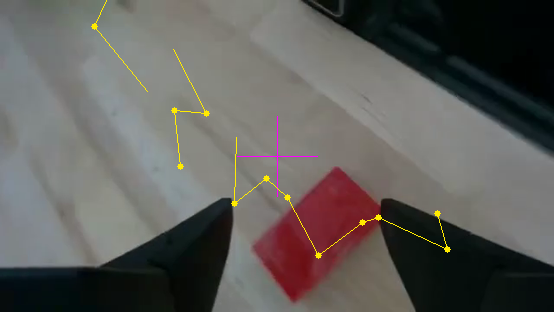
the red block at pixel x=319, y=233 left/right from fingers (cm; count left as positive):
-1.0
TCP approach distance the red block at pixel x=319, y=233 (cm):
2.0
